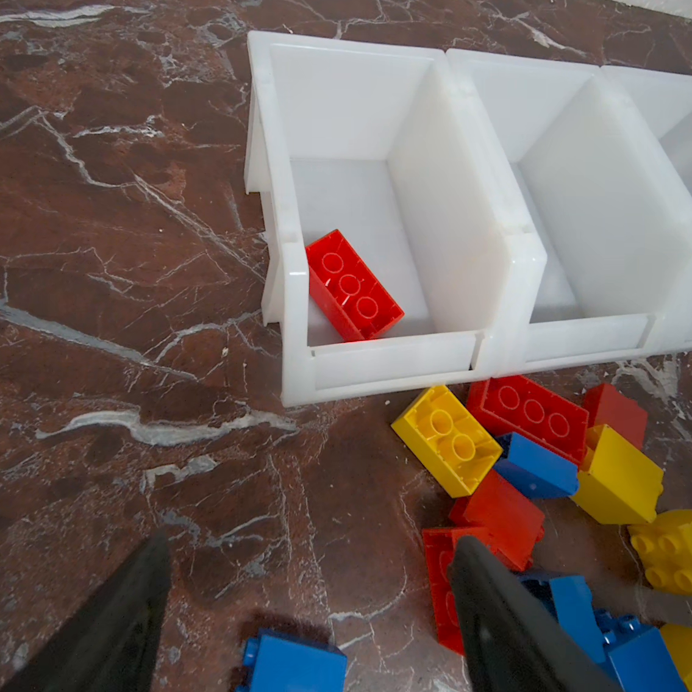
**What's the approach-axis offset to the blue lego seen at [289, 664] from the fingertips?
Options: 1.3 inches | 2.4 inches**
1.3 inches

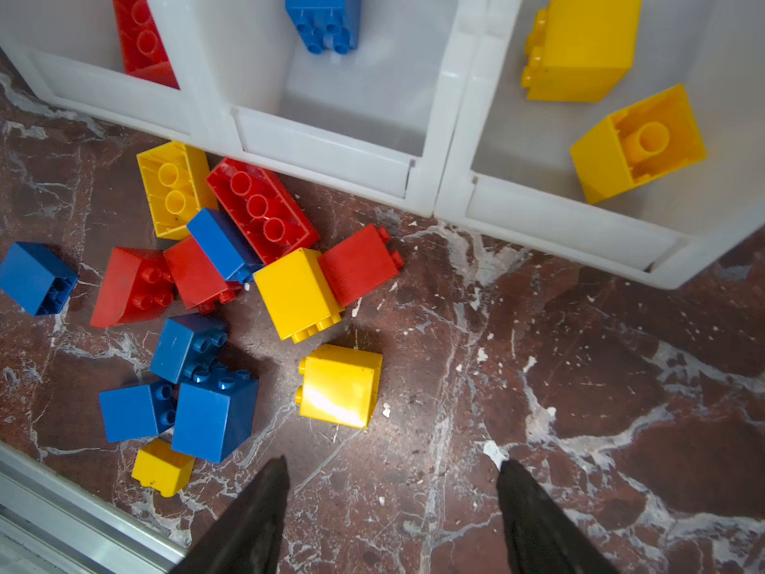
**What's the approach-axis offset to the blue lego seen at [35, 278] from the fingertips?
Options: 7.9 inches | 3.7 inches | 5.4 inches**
5.4 inches

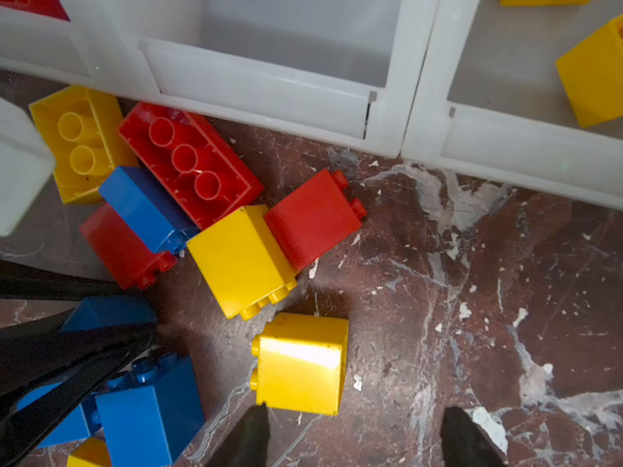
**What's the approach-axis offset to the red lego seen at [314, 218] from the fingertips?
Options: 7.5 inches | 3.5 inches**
3.5 inches

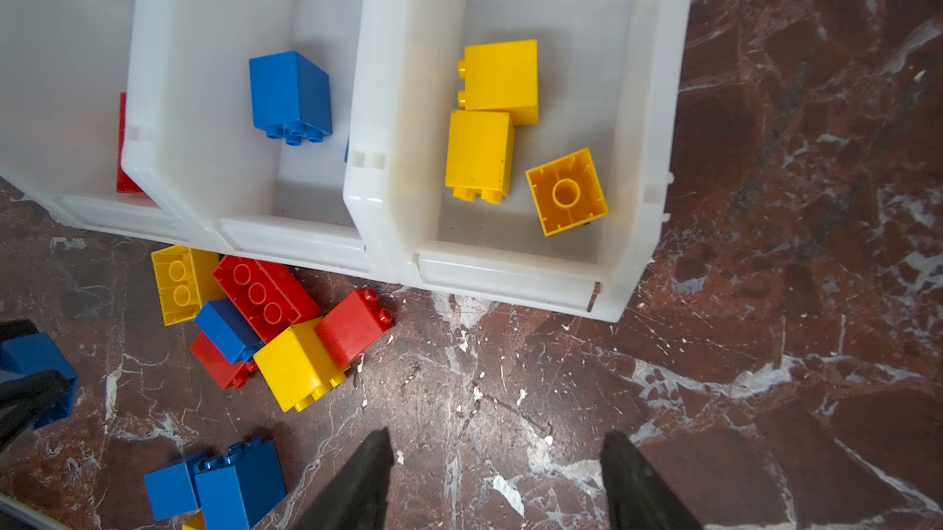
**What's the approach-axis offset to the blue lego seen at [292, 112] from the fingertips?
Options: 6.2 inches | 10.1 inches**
6.2 inches

